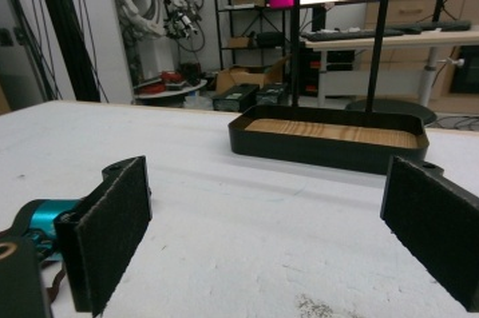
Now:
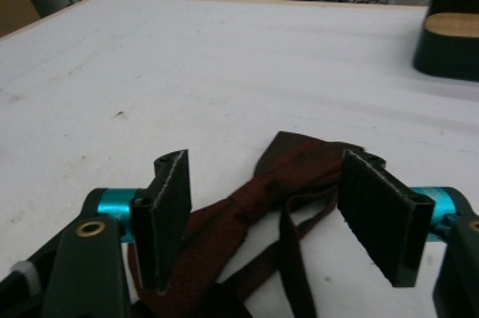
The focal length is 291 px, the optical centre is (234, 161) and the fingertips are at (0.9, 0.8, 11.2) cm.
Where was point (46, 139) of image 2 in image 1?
out of view
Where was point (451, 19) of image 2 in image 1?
[266, 122]
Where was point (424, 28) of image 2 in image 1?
[231, 125]
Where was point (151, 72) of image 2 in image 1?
[59, 151]
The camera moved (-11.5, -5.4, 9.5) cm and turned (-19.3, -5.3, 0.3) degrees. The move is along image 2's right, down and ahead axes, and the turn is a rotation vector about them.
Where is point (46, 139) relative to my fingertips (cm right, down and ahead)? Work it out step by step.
Same point in image 1: out of view, so can't triangulate
Depth ≈ 22.2 cm
Right of the camera ≈ -14.5 cm
Down from the camera ≈ -1.7 cm
Offset = (right, down, depth) - fingertips = (-14.5, -1.7, 22.2) - (0.9, 0.8, 11.2) = (-15.4, -2.5, 11.0) cm
Between the fingers? no
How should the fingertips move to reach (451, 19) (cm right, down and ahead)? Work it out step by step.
Same point in image 1: (266, 122)
Lens distortion: small
Corrected for the turn = (266, 122) rotated by (19.3, 5.3, -0.3) degrees = (299, 11)
Shift in x = 299 - 451 = -152 px
Pixels from centre = 299 - 234 = 65 px
Depth = (focal length · move right - pixels from centre · move ahead) / shift = (291 · (-11.5) - 65 · 9.5) / (-152) = (-3346.5 - 617.5) / (-152) = -3964 / (-152) = 26.1 cm
Right of the camera ≈ 19.7 cm
Down from the camera ≈ -12.9 cm
Offset = (right, down, depth) - fingertips = (19.7, -12.9, 26.1) - (0.9, 0.8, 11.2) = (18.8, -13.7, 14.9) cm
Between the fingers? no
